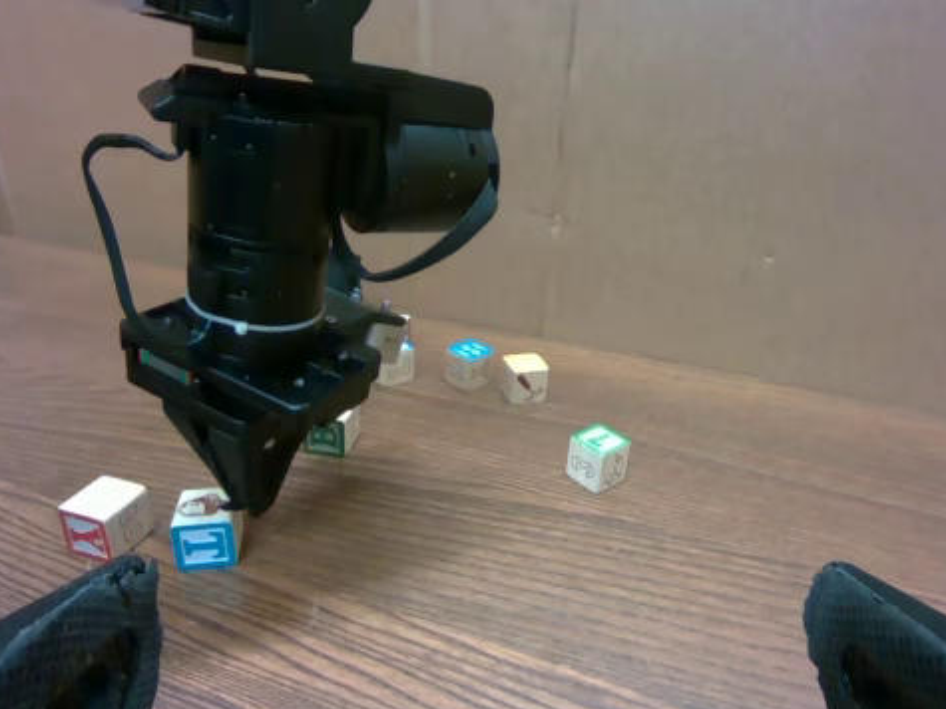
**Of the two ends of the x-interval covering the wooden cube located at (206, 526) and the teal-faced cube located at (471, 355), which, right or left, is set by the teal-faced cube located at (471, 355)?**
right

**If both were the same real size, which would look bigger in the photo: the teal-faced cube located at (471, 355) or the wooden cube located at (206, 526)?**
the wooden cube

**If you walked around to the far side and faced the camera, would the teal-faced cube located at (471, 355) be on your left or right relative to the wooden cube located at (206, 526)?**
left

